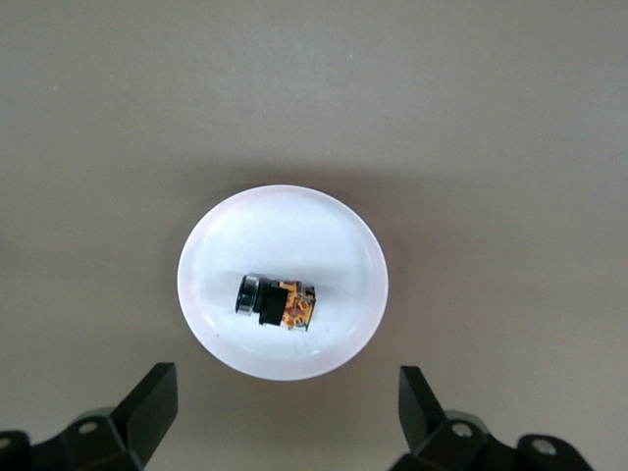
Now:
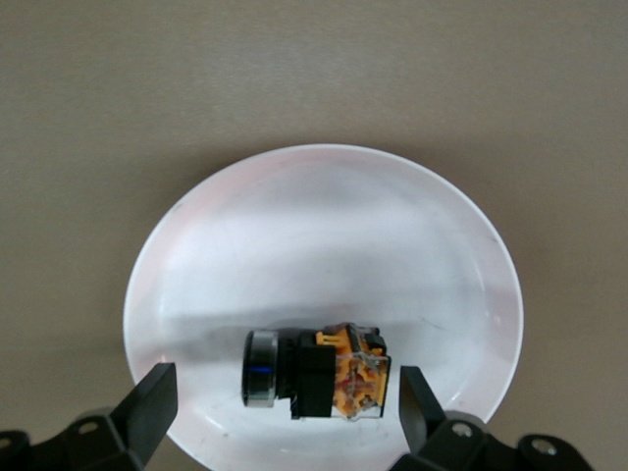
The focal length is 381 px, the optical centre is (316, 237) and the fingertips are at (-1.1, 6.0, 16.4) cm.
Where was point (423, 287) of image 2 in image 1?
[341, 269]
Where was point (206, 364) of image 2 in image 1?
[215, 291]
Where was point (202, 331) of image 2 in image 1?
[217, 271]
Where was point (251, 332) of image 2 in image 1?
[245, 275]
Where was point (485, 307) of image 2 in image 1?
[371, 285]
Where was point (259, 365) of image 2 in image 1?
[247, 293]
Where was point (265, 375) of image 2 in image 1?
[249, 298]
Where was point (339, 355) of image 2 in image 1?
[289, 293]
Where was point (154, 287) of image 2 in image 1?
[197, 243]
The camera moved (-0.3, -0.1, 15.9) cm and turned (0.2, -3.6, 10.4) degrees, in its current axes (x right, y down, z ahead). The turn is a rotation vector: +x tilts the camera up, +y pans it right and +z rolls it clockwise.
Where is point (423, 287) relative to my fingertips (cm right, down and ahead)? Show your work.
Match in image 1: (341, 269)
Lens distortion: small
Without the rotation = (341, 269) rotated by (-0.2, 3.6, -10.4) degrees = (371, 263)
Shift in x = 371 - 423 = -52 px
Pixels from centre = 371 - 316 = 55 px
Depth = (focal length * move right - pixels from centre * move ahead) / shift = (381 * (-0.3) - 55 * 15.9) / (-52) = (-114.3 - 874.5) / (-52) = -988.8 / (-52) = 19.0 cm
Right of the camera = (x - centre x) * depth / focal length = (423 - 316) * 19.0 / 381 = 5.3 cm
Down from the camera = (y - centre y) * depth / focal length = (287 - 237) * 19.0 / 381 = 2.5 cm
Offset = (right, down, depth) - fingertips = (5.3, 2.5, 19.0) - (-1.1, 6.0, 16.4) = (6.4, -3.5, 2.6) cm
Is that point where the fingertips would close? no
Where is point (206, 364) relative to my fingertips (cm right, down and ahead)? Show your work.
Match in image 1: (215, 291)
Lens distortion: small
Without the rotation = (215, 291) rotated by (-0.2, 3.6, -10.4) degrees = (251, 307)
Shift in y = 307 - 364 = -57 px
Pixels from centre = 307 - 237 = 70 px
Depth = (focal length * move down - pixels from centre * move ahead) / shift = (381 * (-0.1) - 70 * 15.9) / (-57) = (-38.1 - 1113) / (-57) = -1151.1 / (-57) = 20.2 cm
Right of the camera = (x - centre x) * depth / focal length = (206 - 316) * 20.2 / 381 = -5.8 cm
Down from the camera = (y - centre y) * depth / focal length = (364 - 237) * 20.2 / 381 = 6.7 cm
Offset = (right, down, depth) - fingertips = (-5.8, 6.7, 20.2) - (-1.1, 6.0, 16.4) = (-4.7, 0.7, 3.8) cm
Is that point where the fingertips would close? no
